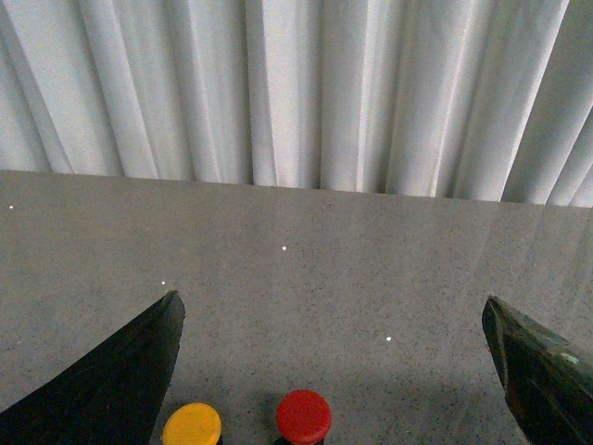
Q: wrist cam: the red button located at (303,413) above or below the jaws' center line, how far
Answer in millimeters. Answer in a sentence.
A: It's 167 mm down.
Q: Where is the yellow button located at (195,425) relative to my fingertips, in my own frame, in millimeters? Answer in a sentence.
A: The fingertips need to go 77 mm to the left, 171 mm down and 71 mm forward.
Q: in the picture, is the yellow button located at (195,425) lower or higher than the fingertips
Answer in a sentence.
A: In the picture, the yellow button located at (195,425) appears lower than the fingertips.
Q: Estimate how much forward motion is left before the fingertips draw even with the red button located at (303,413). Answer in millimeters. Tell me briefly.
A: Something like 78 mm.
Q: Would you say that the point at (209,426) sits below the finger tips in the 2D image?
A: Yes.
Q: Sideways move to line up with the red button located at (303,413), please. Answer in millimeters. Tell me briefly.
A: Just about 4 mm to the left.
